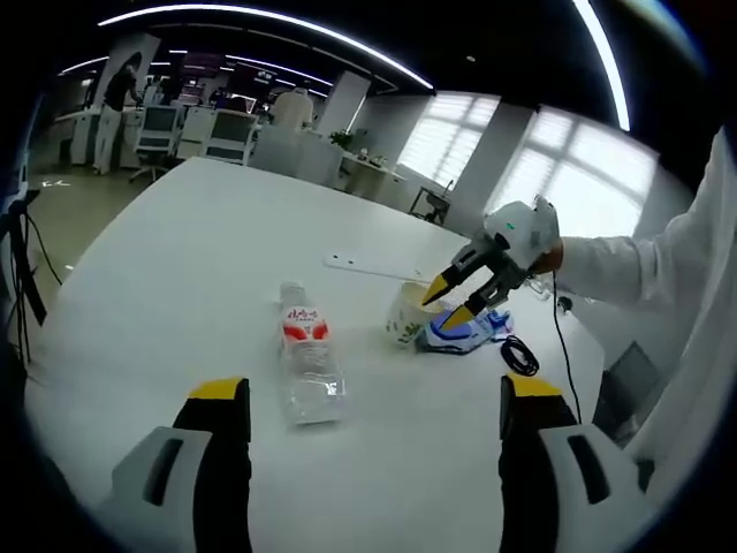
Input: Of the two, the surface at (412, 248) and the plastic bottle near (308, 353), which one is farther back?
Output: surface at (412, 248)
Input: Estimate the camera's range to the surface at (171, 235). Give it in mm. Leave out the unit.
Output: 301
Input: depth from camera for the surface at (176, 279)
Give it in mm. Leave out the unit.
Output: 248
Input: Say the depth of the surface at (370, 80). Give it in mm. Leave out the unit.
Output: 4568
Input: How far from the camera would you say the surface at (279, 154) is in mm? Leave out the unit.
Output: 959
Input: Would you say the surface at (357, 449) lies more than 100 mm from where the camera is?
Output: yes
